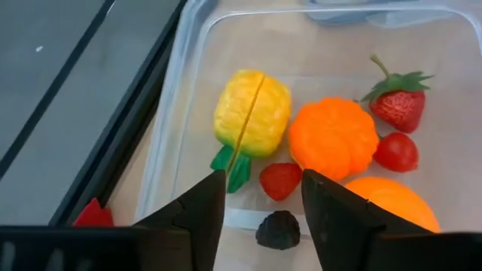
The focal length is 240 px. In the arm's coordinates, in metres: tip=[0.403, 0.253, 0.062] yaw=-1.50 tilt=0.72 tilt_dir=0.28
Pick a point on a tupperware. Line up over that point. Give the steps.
Tupperware: pixel (263, 35)
Where the gripper would land: (272, 193)
Offset right in the picture ≈ -0.003 m
Offset up in the picture ≈ 0.136 m
Picture right, in the arm's axes = (cos(yaw), sin(yaw)) = (cos(-1.50), sin(-1.50)) = (0.071, -0.997)
Picture up, in the arm's axes = (-sin(yaw), cos(yaw)) = (0.997, 0.071)
Move = offset right · picture right + offset up · picture up = -0.003 · (0.071, -0.997) + 0.136 · (0.997, 0.071) = (0.135, 0.013) m
Goal = tip + move = (0.403, 0.253) + (0.135, 0.013) = (0.538, 0.266) m
Length of the move = √(0.135² + 0.013²) = 0.136 m
Lined up before the move (within 0.02 m)? 0.136 ≥ 0.02, so no
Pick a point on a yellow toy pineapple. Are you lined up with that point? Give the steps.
Yellow toy pineapple: pixel (253, 109)
Where the gripper would land: (272, 193)
Offset right in the picture ≈ -0.008 m
Offset up in the picture ≈ 0.044 m
Picture right, in the arm's axes = (cos(yaw), sin(yaw)) = (cos(-1.50), sin(-1.50)) = (0.071, -0.997)
Picture up, in the arm's axes = (-sin(yaw), cos(yaw)) = (0.997, 0.071)
Move = offset right · picture right + offset up · picture up = -0.008 · (0.071, -0.997) + 0.044 · (0.997, 0.071) = (0.043, 0.011) m
Goal = tip + move = (0.403, 0.253) + (0.043, 0.011) = (0.446, 0.264) m
Length of the move = √(0.043² + 0.011²) = 0.044 m
Lined up (within 0.02 m)? 0.044 ≥ 0.02, so no
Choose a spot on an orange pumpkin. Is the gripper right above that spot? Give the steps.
Orange pumpkin: pixel (334, 136)
Where the gripper would land: (272, 193)
Offset right in the picture ≈ 0.036 m
Offset up in the picture ≈ 0.028 m
Picture right, in the arm's axes = (cos(yaw), sin(yaw)) = (cos(-1.50), sin(-1.50)) = (0.071, -0.997)
Picture up, in the arm's axes = (-sin(yaw), cos(yaw)) = (0.997, 0.071)
Move = offset right · picture right + offset up · picture up = 0.036 · (0.071, -0.997) + 0.028 · (0.997, 0.071) = (0.030, -0.034) m
Goal = tip + move = (0.403, 0.253) + (0.030, -0.034) = (0.433, 0.219) m
Length of the move = √(0.030² + (-0.034)²) = 0.045 m
Lined up (within 0.02 m)? 0.045 ≥ 0.02, so no
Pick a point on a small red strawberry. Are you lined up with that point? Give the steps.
Small red strawberry: pixel (395, 98)
Where the gripper would land: (272, 193)
Offset right in the picture ≈ 0.077 m
Offset up in the picture ≈ 0.053 m
Picture right, in the arm's axes = (cos(yaw), sin(yaw)) = (cos(-1.50), sin(-1.50)) = (0.071, -0.997)
Picture up, in the arm's axes = (-sin(yaw), cos(yaw)) = (0.997, 0.071)
Move = offset right · picture right + offset up · picture up = 0.077 · (0.071, -0.997) + 0.053 · (0.997, 0.071) = (0.058, -0.073) m
Goal = tip + move = (0.403, 0.253) + (0.058, -0.073) = (0.461, 0.180) m
Length of the move = √(0.058² + (-0.073)²) = 0.093 m
Lined up (within 0.02 m)? 0.093 ≥ 0.02, so no
